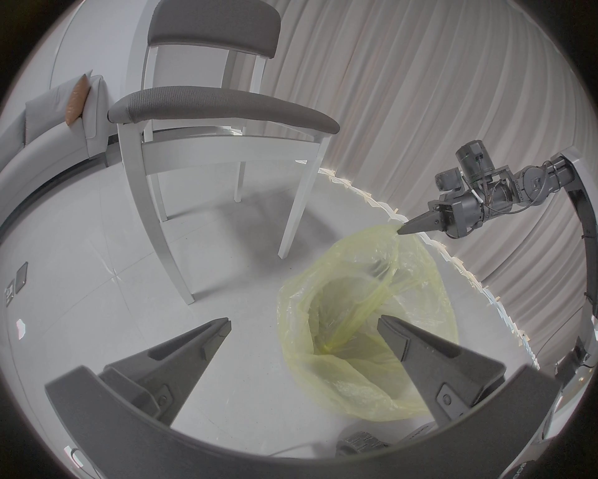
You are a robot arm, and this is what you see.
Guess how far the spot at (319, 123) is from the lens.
9.5 inches.
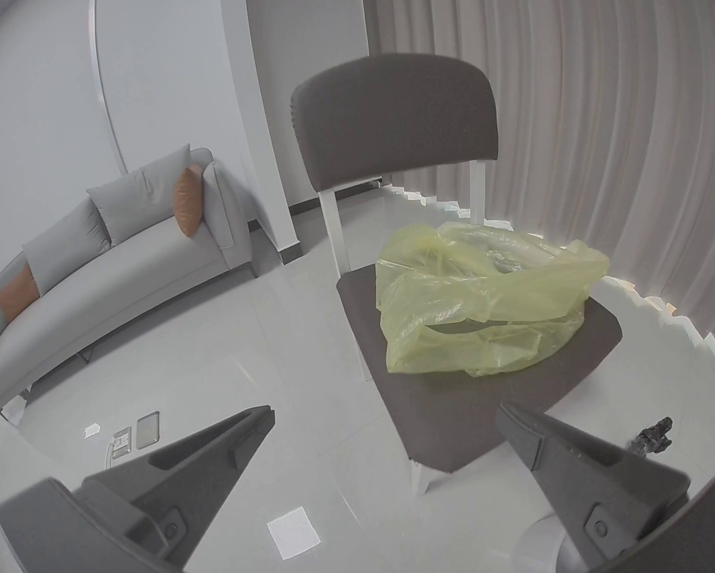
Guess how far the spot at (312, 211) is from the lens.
81.7 inches.
